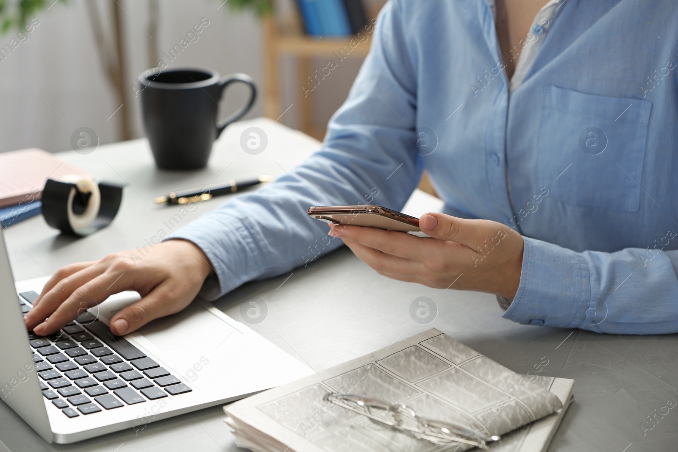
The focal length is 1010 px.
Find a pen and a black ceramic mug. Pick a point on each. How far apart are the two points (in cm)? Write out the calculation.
Pen: at (208, 192), depth ≈ 109.7 cm
Black ceramic mug: at (186, 113), depth ≈ 113.5 cm
Difference across the image ≈ 9.5 cm
Depth difference = 113.5 - 109.7 = 3.8 cm
Straight-line distance = √(difference across the image² + depth difference²) = √(9.5² + 3.8²) = 10.2 cm
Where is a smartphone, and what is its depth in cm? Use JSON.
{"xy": [365, 217], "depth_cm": 75.3}
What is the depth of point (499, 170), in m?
0.956
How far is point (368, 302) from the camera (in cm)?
86.7
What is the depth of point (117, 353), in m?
0.771
